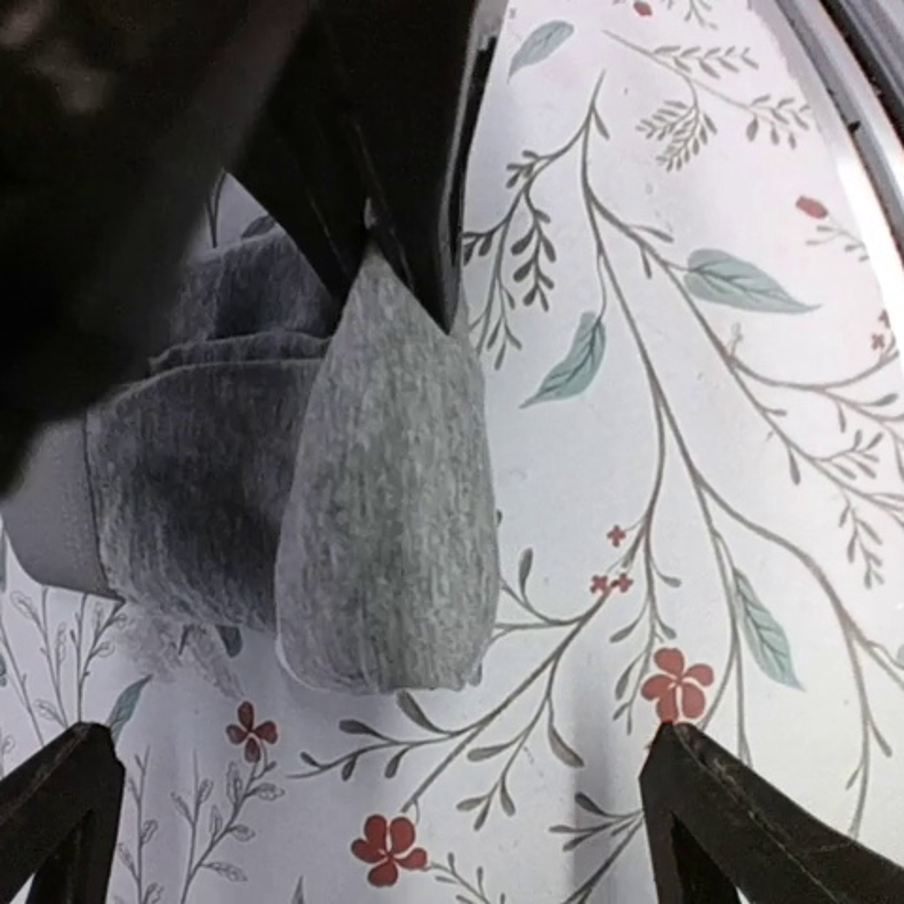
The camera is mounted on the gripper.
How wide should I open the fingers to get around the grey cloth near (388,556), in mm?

About 36 mm.

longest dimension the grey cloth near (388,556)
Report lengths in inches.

About 3.0 in.

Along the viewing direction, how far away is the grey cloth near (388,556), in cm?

About 10.5 cm.

